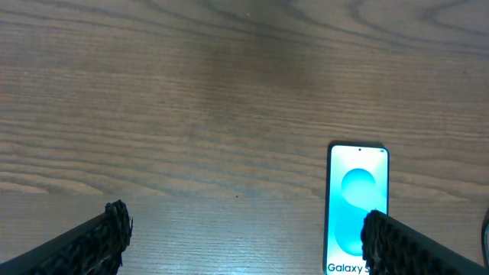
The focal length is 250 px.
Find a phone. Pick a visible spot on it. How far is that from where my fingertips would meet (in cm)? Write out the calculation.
Where the fingertips would meet: pixel (243, 225), depth ≈ 9.5 cm
Phone: pixel (357, 184), depth ≈ 29.6 cm
Ahead = object depth - fingertip depth = 29.6 - 9.5 = 20.1 cm
Right of the fingertips ≈ 13.4 cm
Down from the fingertips ≈ 2.2 cm
Total distance = √(ahead² + right² + down²) = √(20.1² + 13.4² + 2.2²) = 24.3 cm
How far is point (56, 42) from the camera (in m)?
0.290
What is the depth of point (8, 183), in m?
0.272
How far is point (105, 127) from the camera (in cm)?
28.6
